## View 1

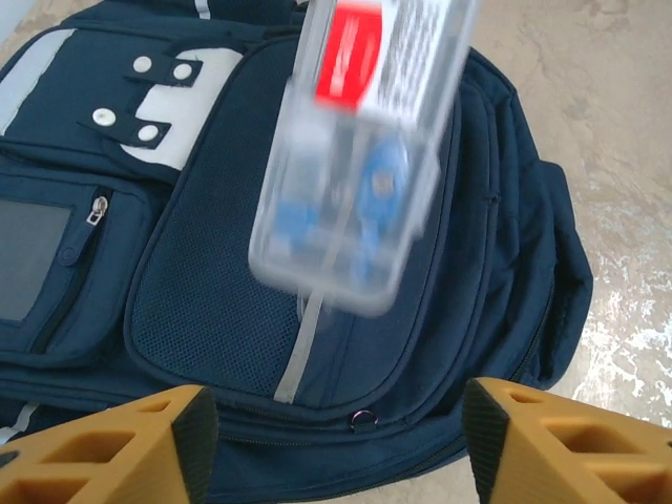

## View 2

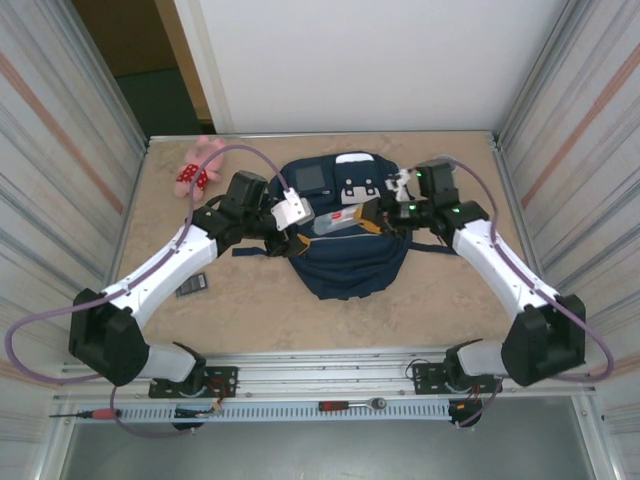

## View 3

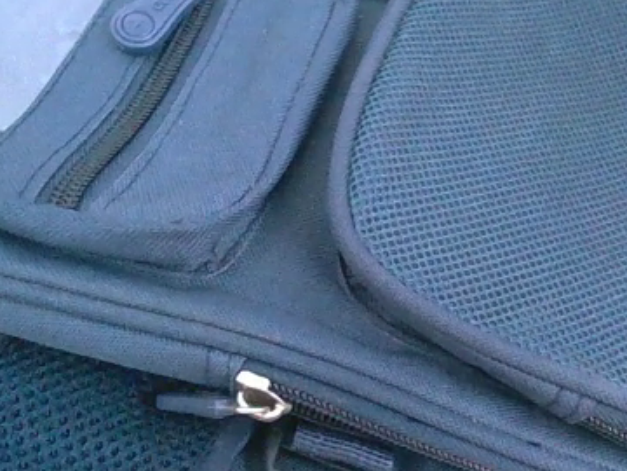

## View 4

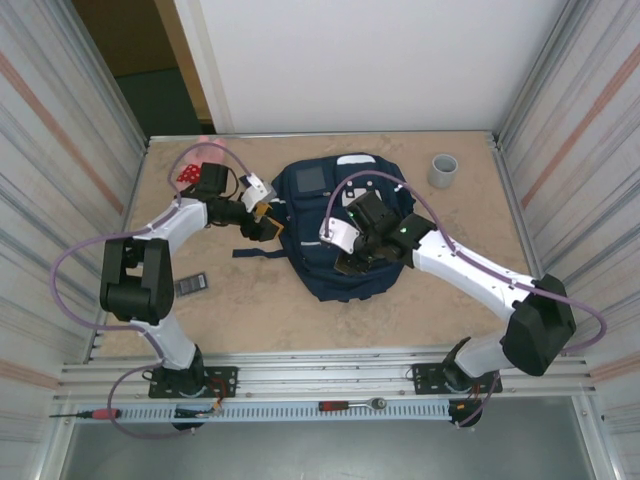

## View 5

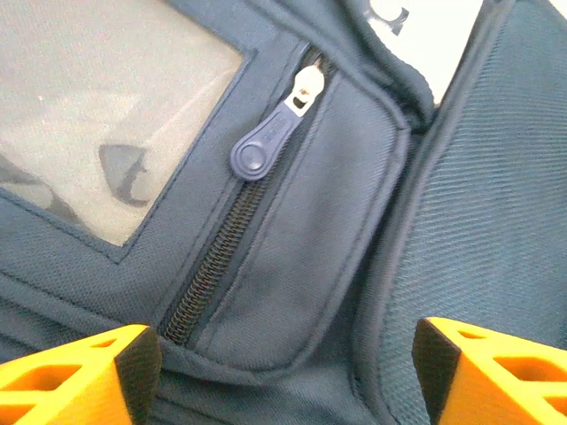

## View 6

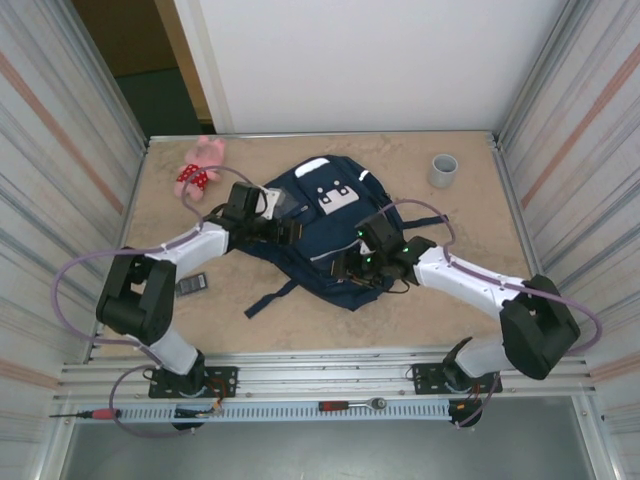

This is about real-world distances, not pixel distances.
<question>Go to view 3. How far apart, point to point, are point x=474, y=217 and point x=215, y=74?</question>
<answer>0.080m</answer>
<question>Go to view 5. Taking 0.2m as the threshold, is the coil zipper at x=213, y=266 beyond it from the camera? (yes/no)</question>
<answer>No</answer>
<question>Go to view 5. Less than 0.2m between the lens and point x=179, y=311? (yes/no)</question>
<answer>Yes</answer>
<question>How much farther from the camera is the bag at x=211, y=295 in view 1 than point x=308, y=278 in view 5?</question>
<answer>0.102m</answer>
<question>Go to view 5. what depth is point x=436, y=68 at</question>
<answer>0.158m</answer>
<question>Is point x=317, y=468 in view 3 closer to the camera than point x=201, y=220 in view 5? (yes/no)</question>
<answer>No</answer>
